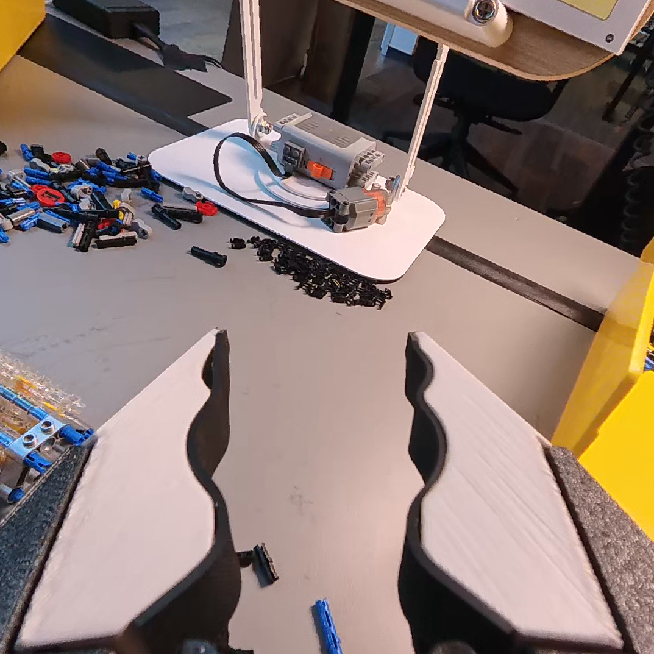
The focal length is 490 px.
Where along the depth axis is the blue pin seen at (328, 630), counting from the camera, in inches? The depth is 6.7 inches.
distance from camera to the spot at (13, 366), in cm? I'd say 20.6 centimeters.
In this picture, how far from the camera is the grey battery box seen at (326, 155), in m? Estimated at 0.411 meters.
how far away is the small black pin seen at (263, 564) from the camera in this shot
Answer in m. About 0.186 meters.
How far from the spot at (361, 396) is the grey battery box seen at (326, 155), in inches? Just about 8.7 inches.
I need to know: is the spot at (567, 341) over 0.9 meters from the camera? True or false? false
